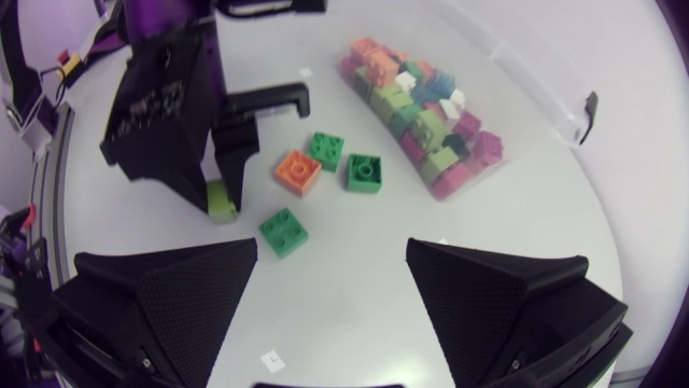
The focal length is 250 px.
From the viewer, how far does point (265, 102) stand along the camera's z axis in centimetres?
14.8

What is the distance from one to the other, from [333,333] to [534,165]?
0.387 m

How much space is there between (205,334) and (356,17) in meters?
0.287

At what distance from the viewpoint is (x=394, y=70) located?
0.218 meters

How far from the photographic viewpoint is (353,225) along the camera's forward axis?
22.9cm

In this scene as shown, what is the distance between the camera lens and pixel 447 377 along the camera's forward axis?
0.541ft

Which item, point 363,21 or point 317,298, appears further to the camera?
point 363,21

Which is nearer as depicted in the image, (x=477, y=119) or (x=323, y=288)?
(x=477, y=119)

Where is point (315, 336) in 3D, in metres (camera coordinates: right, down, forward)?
(-0.016, 0.133, 0.179)

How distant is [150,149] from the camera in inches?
3.12

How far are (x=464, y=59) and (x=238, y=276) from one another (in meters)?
0.181

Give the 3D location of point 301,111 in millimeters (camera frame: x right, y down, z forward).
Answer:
(-22, -47, 160)

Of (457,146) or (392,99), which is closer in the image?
(457,146)

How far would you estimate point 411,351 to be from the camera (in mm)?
178

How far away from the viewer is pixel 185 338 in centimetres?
5.0

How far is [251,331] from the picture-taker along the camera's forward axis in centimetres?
17.4

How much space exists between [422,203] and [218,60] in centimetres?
22.8
